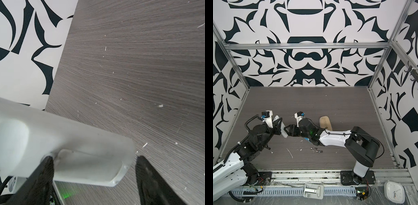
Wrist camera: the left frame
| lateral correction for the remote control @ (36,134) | Left |
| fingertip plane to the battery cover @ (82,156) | 8mm |
